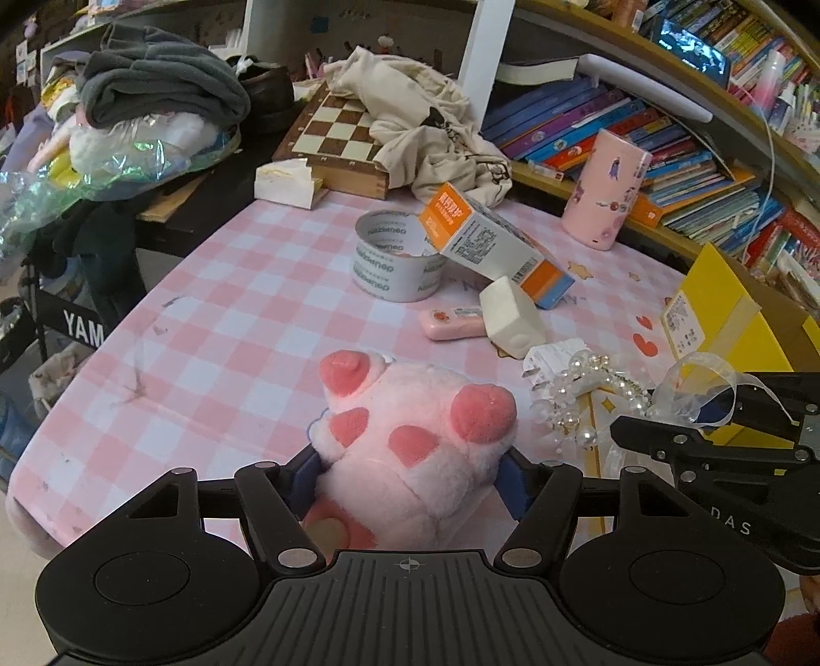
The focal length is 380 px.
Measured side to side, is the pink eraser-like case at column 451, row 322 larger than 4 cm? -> no
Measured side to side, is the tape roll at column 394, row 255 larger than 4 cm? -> yes
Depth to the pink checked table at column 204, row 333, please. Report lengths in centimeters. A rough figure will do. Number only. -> 25
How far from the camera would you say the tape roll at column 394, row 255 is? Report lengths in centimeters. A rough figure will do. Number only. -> 28
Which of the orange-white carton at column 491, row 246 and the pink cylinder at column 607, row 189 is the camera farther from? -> pink cylinder
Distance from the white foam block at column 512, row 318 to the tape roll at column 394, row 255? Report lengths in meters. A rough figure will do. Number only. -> 0.10
